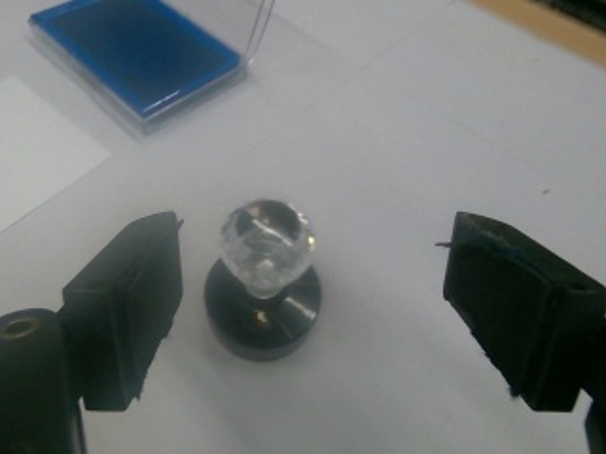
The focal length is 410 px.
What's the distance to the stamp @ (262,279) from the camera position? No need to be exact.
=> Looks like 6in.
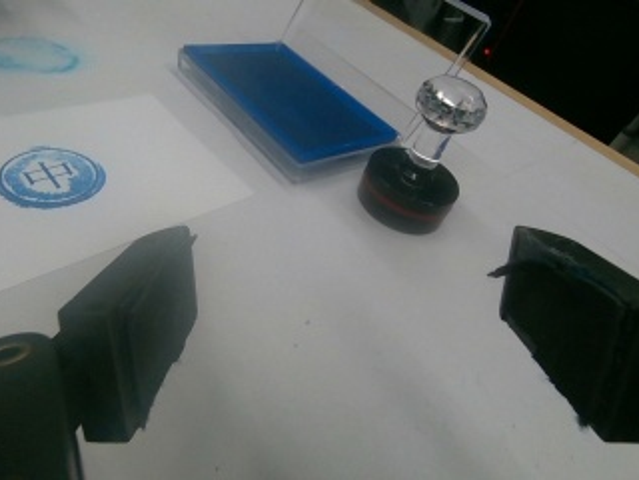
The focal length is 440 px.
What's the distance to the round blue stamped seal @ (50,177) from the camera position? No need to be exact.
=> Looks like 8in.
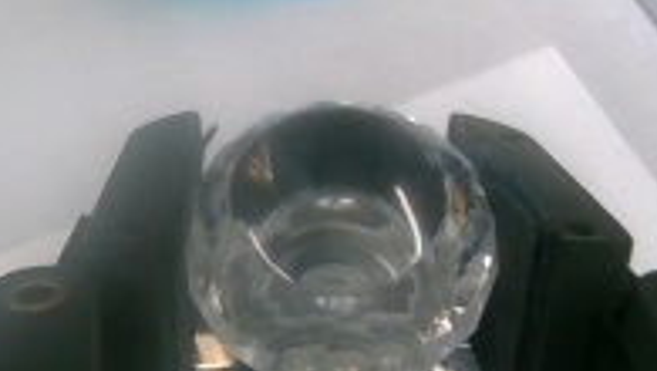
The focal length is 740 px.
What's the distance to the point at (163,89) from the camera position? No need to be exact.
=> Looks like 7in.
